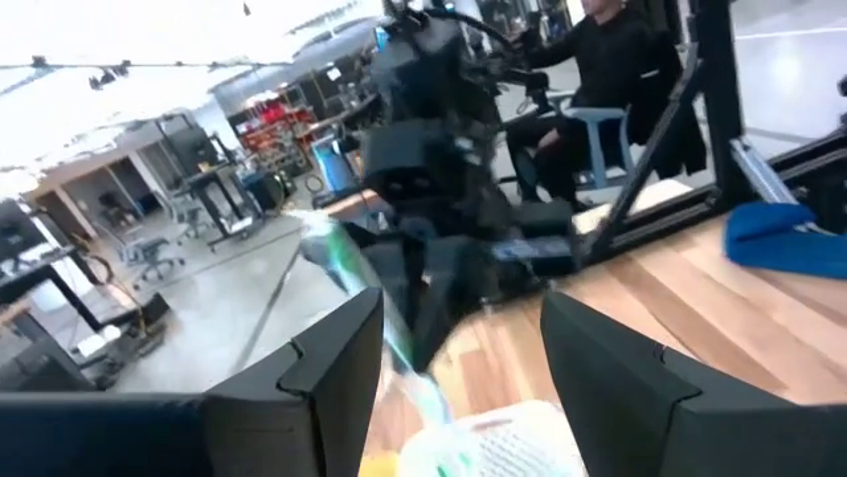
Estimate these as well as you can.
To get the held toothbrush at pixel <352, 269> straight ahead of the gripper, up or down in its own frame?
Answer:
down
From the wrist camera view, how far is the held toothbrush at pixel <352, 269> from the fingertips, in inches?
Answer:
3.5in
